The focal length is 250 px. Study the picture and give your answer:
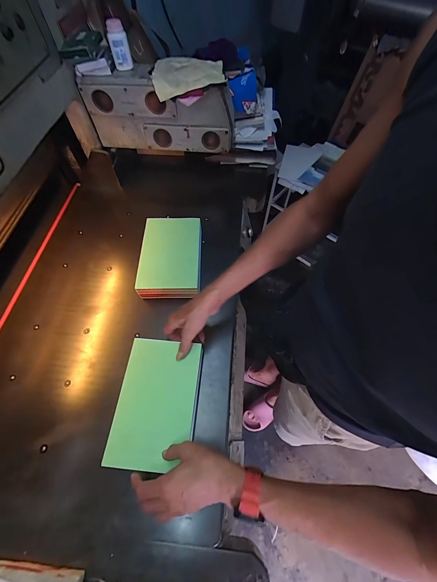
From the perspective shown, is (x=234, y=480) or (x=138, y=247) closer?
(x=234, y=480)

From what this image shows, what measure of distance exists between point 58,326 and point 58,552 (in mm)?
399

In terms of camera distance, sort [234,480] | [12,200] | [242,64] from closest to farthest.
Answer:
[234,480] → [12,200] → [242,64]

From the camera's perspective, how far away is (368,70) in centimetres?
136.5

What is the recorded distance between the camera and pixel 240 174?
862mm

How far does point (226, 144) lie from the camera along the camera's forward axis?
0.699 meters

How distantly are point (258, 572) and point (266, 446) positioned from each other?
0.919 m

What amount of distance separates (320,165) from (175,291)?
52.46 inches

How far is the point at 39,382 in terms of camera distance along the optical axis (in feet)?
1.692

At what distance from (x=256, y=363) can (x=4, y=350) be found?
3.598 feet

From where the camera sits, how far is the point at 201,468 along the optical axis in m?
0.334

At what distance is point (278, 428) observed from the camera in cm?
77.2

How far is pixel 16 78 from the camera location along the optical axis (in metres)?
0.356

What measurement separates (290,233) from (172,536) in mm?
541

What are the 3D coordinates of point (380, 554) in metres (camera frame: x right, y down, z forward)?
(0.169, 0.275, 0.256)

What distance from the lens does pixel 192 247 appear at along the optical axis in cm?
61.9

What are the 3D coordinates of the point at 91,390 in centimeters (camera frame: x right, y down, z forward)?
(-26.2, 20.7, 50.7)

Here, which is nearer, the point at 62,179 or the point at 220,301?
the point at 220,301

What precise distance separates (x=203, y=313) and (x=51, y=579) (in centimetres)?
45.7

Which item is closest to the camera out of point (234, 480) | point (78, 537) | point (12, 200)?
point (234, 480)

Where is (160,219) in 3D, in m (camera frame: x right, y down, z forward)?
(-0.154, -0.189, 0.651)

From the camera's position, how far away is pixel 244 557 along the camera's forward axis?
39.6 centimetres
